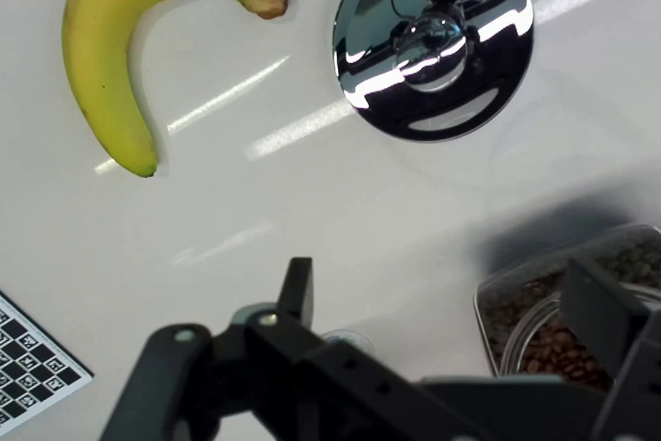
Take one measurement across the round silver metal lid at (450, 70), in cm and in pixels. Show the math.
Physical size ≈ 12.9 cm
Edges: (335, 70), (526, 70)
Apparent size = 526 - 335 = 191 px
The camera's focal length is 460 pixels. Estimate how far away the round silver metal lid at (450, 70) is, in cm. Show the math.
Distance = focal length × physical size / apparent size = 460 × 12.9 / 191 = 31.1 cm
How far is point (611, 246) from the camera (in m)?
0.299
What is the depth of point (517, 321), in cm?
29.0
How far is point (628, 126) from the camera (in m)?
0.319
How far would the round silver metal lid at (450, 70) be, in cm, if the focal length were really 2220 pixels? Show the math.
Distance = focal length × physical size / apparent size = 2220 × 12.9 / 191 = 149.9 cm
